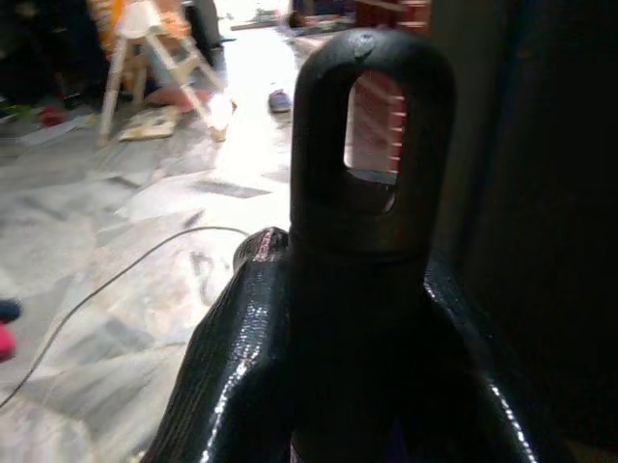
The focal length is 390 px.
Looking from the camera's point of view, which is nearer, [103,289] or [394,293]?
[394,293]

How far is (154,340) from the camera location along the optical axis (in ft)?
3.45

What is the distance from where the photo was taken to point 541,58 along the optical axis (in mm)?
424

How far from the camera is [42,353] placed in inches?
40.90

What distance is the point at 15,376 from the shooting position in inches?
38.86

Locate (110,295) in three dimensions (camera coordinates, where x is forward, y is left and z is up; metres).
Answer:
(1.196, 0.607, -0.205)

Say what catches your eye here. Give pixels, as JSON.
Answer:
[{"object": "broom handle", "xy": [373, 134]}]

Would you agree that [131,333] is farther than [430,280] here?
Yes

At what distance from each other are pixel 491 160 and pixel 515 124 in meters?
0.05

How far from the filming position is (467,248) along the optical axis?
60.3 cm

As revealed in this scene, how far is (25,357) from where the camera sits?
103.4 cm

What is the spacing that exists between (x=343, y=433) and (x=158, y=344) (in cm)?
107.9

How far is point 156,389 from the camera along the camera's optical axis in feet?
3.06

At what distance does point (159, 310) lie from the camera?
113.6cm

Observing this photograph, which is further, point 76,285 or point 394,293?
point 76,285

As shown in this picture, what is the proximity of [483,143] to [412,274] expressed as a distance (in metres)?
0.50

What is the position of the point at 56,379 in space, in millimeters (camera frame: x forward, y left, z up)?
(972, 626, -374)

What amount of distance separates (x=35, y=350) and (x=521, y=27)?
1.27 m
